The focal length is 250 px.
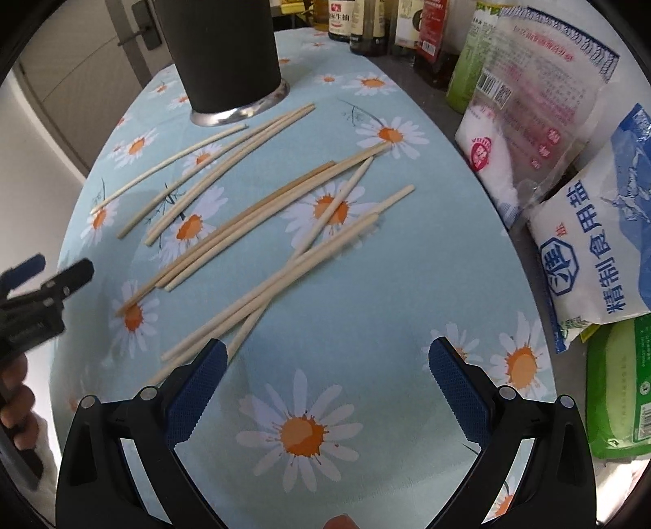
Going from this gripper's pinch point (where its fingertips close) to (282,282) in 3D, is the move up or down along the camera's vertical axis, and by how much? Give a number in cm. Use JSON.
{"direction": "up", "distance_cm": 3.0}

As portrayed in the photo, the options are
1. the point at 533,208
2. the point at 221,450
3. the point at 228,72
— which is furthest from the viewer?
the point at 228,72

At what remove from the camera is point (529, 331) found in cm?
11.8

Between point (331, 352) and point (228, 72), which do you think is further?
point (228, 72)

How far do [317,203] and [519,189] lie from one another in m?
0.145

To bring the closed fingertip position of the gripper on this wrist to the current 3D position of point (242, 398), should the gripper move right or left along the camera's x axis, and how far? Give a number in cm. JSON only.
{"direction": "left", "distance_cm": 4.4}

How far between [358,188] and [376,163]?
3.1cm

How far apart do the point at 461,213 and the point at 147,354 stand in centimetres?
22.8

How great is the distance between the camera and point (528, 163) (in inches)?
4.46

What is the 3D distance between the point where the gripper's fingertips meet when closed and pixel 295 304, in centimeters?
2.5

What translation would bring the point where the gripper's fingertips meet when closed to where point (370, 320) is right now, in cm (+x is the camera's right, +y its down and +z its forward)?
(2.3, -1.0, 0.0)

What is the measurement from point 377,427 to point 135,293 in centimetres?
17.3

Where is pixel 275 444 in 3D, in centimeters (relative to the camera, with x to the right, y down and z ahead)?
(-2.5, 8.9, 10.4)

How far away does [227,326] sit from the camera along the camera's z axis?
12.9cm

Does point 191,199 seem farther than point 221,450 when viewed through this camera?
Yes

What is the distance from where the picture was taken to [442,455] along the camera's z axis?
96mm

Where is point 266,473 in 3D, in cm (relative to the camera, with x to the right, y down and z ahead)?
(-3.1, 10.6, 9.7)

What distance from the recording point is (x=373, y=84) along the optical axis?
0.225m

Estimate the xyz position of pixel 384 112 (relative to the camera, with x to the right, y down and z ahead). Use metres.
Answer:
(0.056, -0.150, 0.200)

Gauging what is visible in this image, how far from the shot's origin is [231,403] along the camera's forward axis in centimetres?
11.3

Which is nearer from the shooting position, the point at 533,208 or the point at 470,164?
the point at 533,208

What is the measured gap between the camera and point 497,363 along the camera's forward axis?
114 millimetres

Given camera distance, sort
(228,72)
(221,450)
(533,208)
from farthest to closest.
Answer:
(228,72), (533,208), (221,450)

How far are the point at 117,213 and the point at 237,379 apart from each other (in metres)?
0.191

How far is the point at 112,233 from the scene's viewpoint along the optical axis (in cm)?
16.1

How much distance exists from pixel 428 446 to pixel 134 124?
0.476 m

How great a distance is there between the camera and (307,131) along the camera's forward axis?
0.191 m
